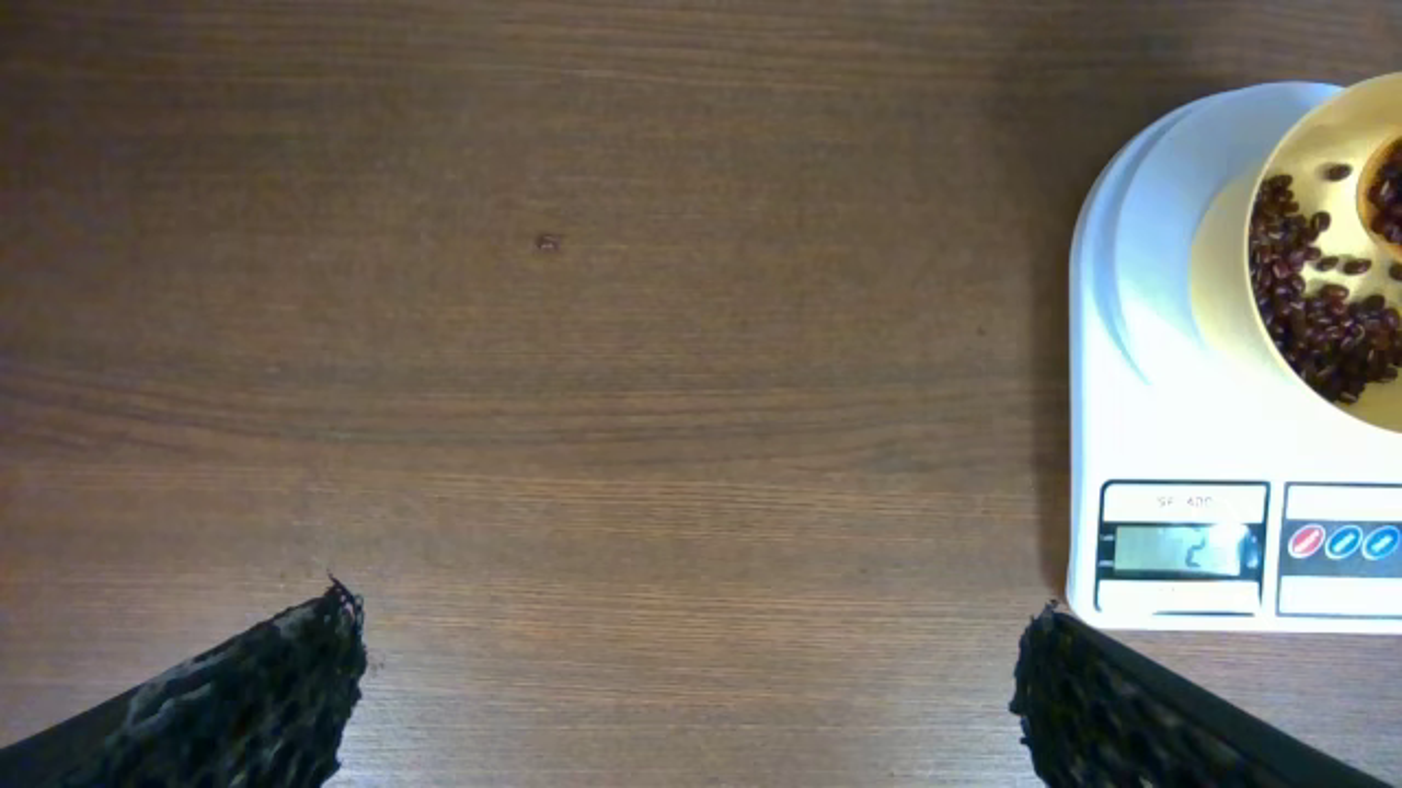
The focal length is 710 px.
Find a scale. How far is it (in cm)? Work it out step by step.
Location: (1234, 473)
Edges: (1234, 90), (1234, 629)
Apparent size = 629 − 90 = 539 px
Actual size ≈ 21.7 cm
Distance from the camera = focal length × actual size / apparent size = 710 × 21.7 / 539 = 28.6 cm
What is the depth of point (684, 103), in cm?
32.0
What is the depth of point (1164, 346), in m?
0.27
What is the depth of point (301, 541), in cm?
31.0
